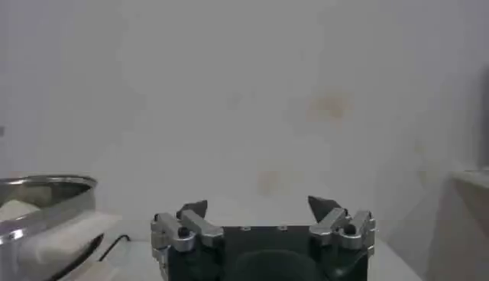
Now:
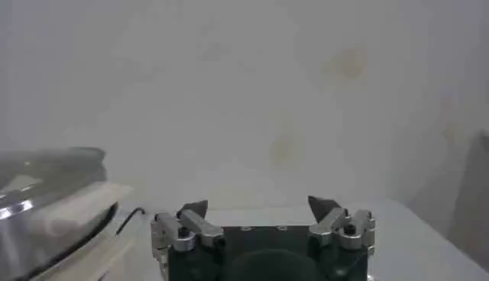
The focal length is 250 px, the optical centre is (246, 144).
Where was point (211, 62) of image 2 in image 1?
[204, 98]
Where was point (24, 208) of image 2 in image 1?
[15, 237]
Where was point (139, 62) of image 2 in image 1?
[136, 94]
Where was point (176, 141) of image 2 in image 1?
[166, 170]
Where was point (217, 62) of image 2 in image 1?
[209, 99]
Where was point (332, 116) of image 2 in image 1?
[315, 153]
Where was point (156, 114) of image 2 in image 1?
[148, 144]
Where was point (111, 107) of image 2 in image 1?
[106, 134]
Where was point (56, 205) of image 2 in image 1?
[46, 233]
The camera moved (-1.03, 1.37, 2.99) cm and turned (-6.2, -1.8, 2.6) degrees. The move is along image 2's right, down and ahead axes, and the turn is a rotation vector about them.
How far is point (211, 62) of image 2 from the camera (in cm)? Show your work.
Match in image 1: (204, 98)
Lens distortion: small
Corrected for the turn = (204, 98) rotated by (6.2, 1.8, -2.6) degrees = (208, 72)
Shift in y = 72 − 62 = 10 px
Pixels from centre = 72 − 144 = -72 px
Depth = (focal length × move down − pixels from centre × move ahead) / shift = (250 × 1.37 − (-72) × 2.99) / 10 = (342.5 − (-215.28)) / 10 = 557.78 / 10 = 55.8 cm
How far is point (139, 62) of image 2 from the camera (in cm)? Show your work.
Match in image 1: (136, 94)
Lens distortion: small
Corrected for the turn = (136, 94) rotated by (6.2, 1.8, -2.6) degrees = (140, 71)
Shift in y = 71 − 62 = 9 px, too small to triangulate
Depth by eye ≈ 55.9 cm
